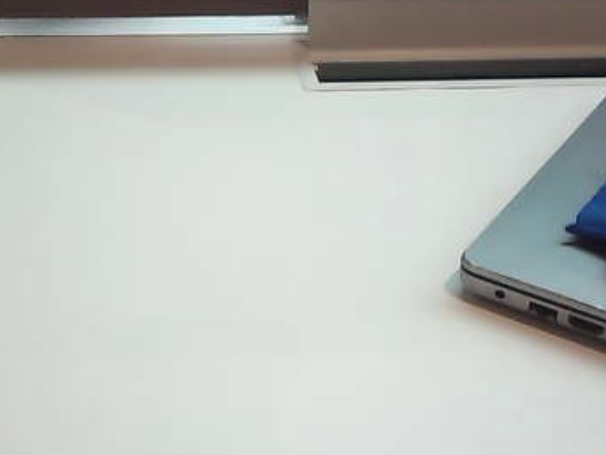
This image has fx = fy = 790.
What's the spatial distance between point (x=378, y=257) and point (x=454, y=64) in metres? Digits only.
0.340
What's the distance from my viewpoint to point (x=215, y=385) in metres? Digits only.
0.348
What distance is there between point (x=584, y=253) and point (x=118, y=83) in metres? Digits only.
0.413
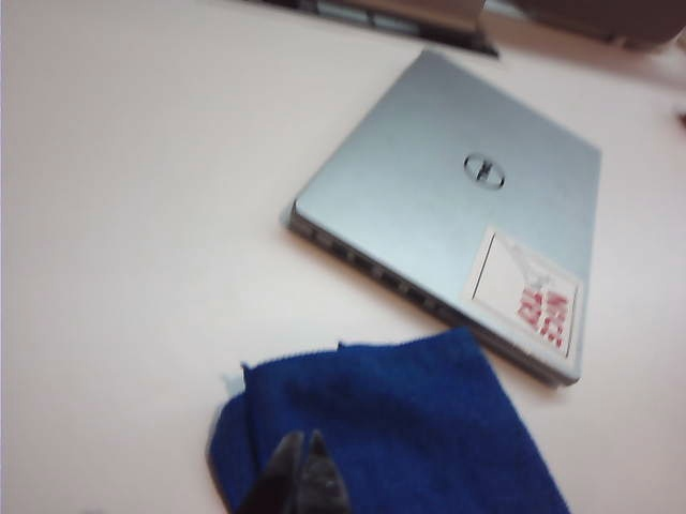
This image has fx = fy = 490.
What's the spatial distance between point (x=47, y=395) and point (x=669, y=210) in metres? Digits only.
0.616
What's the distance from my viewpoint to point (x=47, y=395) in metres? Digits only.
0.228
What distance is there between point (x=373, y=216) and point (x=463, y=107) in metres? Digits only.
0.211
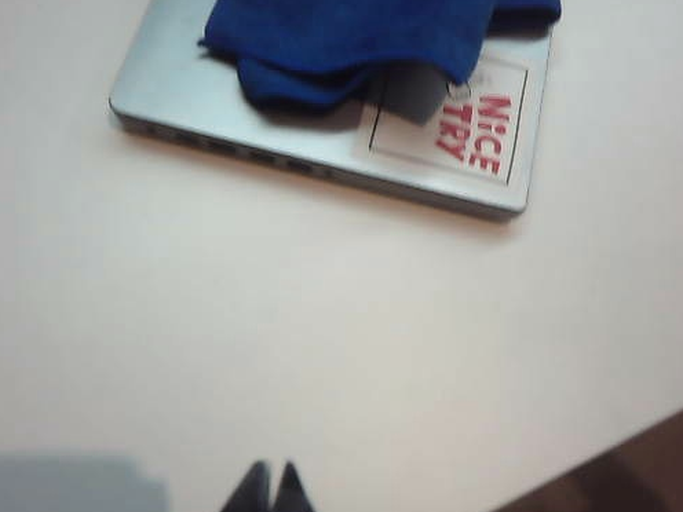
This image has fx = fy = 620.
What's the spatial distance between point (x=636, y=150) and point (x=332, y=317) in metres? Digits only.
0.206
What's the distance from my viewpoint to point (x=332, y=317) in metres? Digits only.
0.320
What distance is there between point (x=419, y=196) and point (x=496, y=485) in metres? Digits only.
0.148
